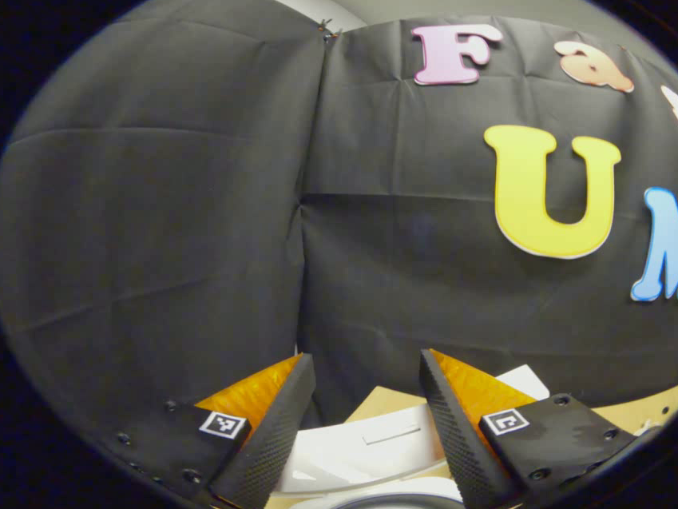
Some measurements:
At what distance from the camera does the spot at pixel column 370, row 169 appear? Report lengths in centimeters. 62.4 cm
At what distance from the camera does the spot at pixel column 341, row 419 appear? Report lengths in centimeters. 82.4 cm
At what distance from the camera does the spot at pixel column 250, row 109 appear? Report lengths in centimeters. 54.3 cm
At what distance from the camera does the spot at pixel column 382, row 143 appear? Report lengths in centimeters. 60.0 cm
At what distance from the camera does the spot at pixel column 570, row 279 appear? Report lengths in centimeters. 39.5 cm
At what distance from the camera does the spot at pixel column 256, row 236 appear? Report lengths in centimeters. 63.9 cm
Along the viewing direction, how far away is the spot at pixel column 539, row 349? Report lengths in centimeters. 45.1 cm
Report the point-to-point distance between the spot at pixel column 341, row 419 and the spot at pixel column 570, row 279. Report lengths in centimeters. 96.6 cm
